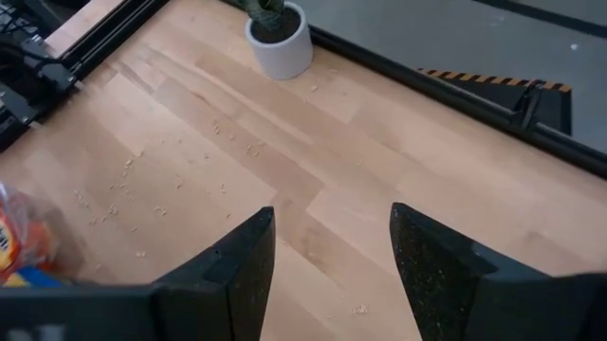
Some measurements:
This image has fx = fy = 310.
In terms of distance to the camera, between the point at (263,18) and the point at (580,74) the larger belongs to the point at (580,74).
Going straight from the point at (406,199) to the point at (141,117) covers 46.2cm.
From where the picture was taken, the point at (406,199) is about 39.9cm away.
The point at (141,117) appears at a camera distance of 54.3cm.
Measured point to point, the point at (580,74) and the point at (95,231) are 180.4cm apart.
